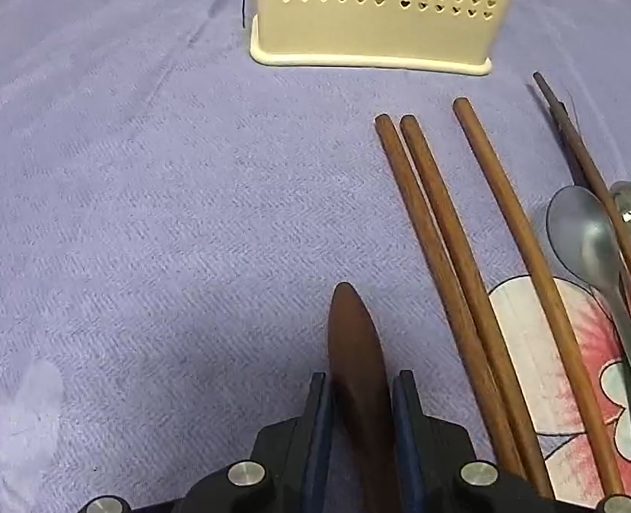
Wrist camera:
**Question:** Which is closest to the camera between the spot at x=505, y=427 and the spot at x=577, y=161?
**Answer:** spot at x=505, y=427

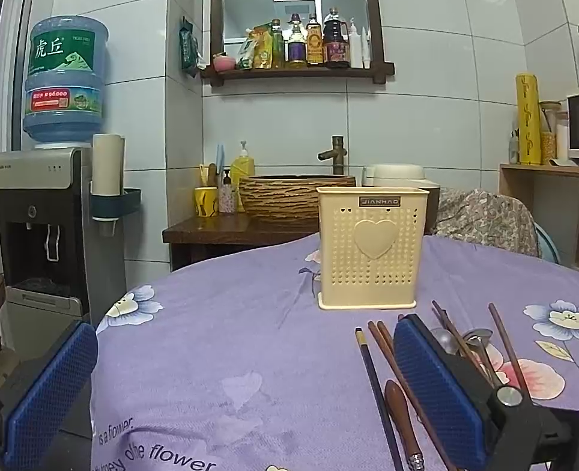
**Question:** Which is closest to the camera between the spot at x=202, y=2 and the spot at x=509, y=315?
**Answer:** spot at x=509, y=315

